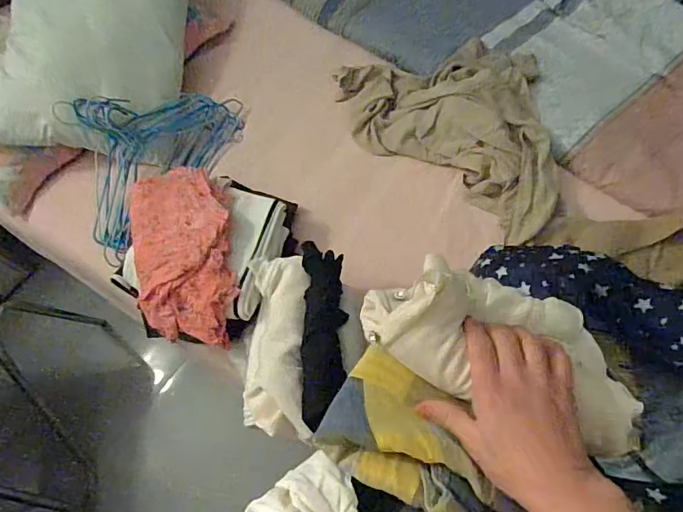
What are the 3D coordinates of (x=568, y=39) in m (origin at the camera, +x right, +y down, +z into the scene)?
(0.491, -0.470, 1.013)

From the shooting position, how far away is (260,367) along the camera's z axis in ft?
2.416

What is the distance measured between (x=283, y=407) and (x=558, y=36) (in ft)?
3.148

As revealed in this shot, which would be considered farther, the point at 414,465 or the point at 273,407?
the point at 273,407

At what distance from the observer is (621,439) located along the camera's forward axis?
38.0 cm

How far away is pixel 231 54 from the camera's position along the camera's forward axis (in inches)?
42.42

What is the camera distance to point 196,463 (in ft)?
4.930

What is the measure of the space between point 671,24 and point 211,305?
1.107 metres

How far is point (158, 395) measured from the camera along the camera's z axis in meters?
1.458

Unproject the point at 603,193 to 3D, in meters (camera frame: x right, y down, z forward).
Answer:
(0.517, -0.124, 0.922)

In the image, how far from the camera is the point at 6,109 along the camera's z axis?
0.856m

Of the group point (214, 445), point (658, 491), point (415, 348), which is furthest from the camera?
point (214, 445)

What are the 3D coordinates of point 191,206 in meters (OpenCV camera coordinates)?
(-0.270, -0.088, 0.837)

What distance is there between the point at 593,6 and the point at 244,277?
0.994 m

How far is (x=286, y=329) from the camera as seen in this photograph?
753 mm

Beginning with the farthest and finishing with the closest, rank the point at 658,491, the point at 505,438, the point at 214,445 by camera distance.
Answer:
the point at 214,445 > the point at 658,491 > the point at 505,438

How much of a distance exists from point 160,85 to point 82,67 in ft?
0.479

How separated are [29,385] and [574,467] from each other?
1.168 metres

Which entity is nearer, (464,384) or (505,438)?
(505,438)

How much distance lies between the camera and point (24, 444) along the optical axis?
1.050 meters

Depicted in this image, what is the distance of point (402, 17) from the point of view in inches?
41.66

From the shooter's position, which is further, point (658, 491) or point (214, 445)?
point (214, 445)

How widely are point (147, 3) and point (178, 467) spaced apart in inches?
51.00
